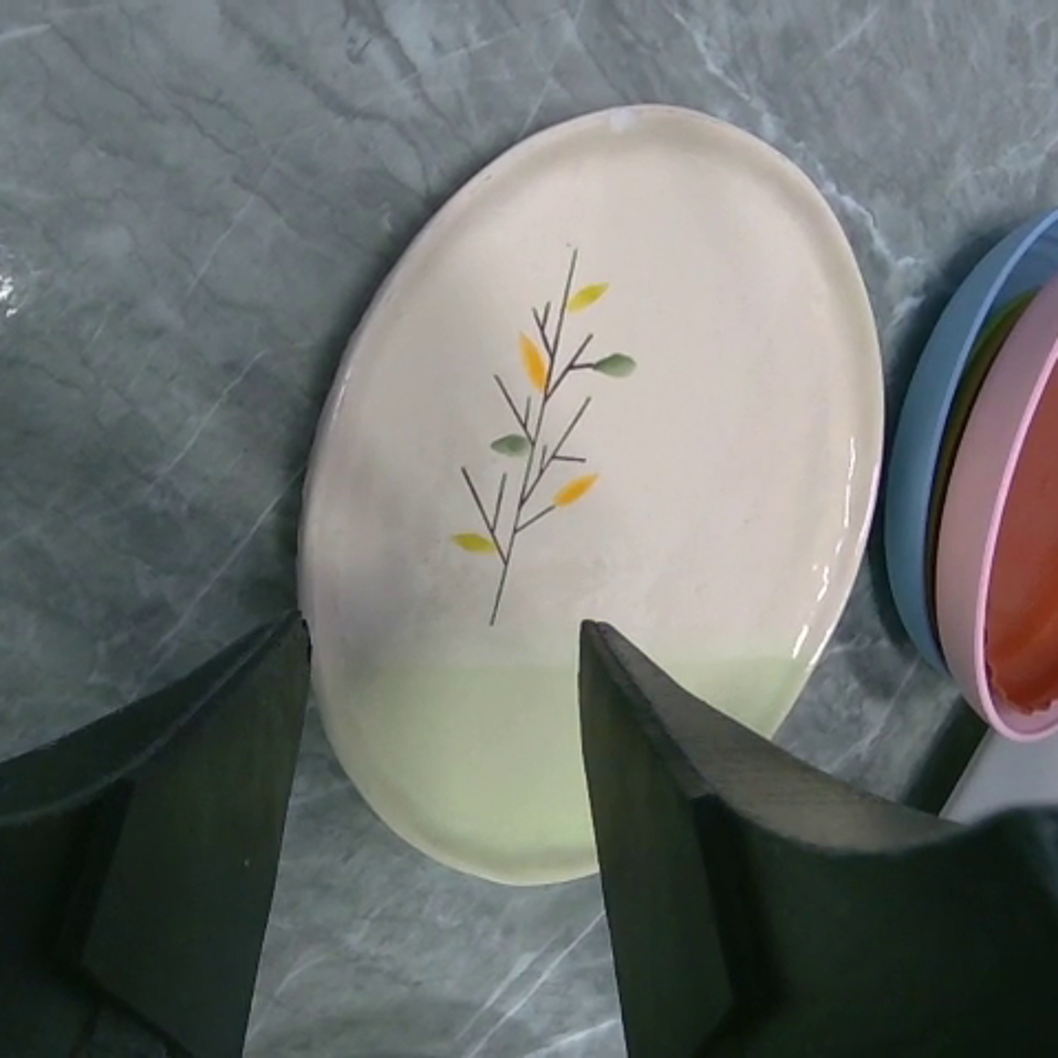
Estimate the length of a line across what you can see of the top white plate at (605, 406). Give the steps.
Real size ≈ 20.2 cm
Edge pixels: (451, 862), (727, 126)
Apparent size = √((727 - 451)² + (862 - 126)²) = 786 px
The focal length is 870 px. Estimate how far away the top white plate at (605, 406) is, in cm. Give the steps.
Depth = focal length × real size / apparent size = 870 × 20.2 / 786 = 22.4 cm
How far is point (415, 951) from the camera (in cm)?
24.1
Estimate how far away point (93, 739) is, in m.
0.090
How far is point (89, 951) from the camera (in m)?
0.067
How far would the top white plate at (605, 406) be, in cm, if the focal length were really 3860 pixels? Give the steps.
Depth = focal length × real size / apparent size = 3860 × 20.2 / 786 = 99.2 cm
